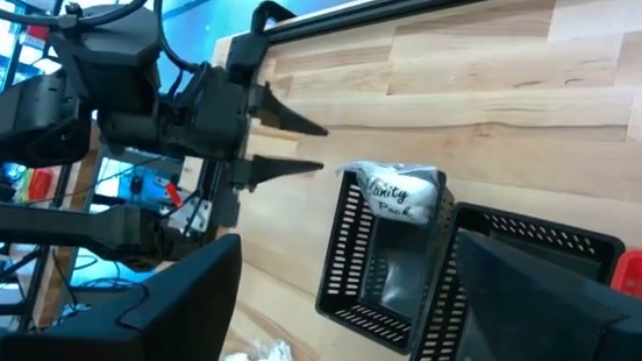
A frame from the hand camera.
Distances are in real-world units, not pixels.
The straight-line distance between point column 90, row 36 and point column 462, row 164 is 13 inches.
The straight-line distance between point column 171, row 229 and point column 592, row 61 is 23 inches.
The straight-line distance between point column 577, row 281 and point column 102, row 48 is 12 inches.
As far as I can tell, point column 462, row 164 is 14 inches from the camera.
Seen from the camera, point column 171, row 229 lies at a depth of 24 inches.
